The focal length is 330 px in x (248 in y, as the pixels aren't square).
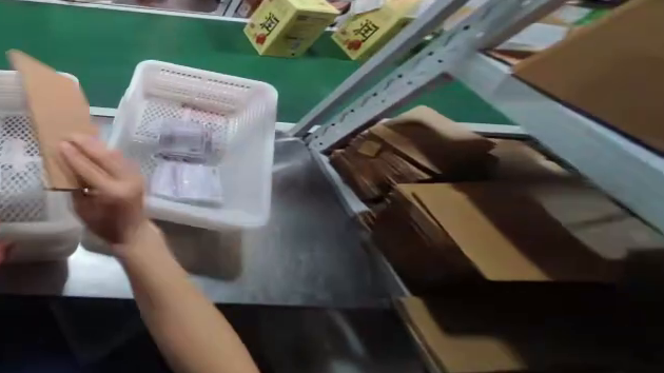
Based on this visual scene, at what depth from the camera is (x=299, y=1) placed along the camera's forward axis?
4.085 ft

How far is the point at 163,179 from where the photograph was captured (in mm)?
659

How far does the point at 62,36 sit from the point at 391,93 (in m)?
1.499

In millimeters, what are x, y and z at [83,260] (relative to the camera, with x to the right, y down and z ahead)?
(-421, 228, 603)

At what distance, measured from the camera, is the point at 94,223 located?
0.287m

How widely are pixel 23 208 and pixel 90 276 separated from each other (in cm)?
26.0

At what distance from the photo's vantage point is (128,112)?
61.1 centimetres

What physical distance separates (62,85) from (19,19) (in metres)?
1.548

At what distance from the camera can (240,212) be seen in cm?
72.3

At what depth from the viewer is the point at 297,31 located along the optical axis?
128.6 centimetres

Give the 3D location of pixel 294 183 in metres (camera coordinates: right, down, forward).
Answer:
(-0.072, 0.000, 1.054)

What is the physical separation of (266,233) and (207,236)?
0.422ft

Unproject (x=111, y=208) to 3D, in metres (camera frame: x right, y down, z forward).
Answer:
(-0.168, 0.042, 0.278)

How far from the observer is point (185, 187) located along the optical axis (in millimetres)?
678

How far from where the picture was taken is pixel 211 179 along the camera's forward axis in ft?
2.385

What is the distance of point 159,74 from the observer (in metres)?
0.660

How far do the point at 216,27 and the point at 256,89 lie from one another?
3.001 feet
